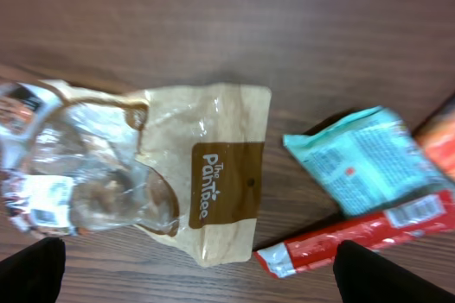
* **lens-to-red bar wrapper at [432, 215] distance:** 7.7 inches.
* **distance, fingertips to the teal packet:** 6.5 inches.
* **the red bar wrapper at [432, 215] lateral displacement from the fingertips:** Right by 6.4 inches.
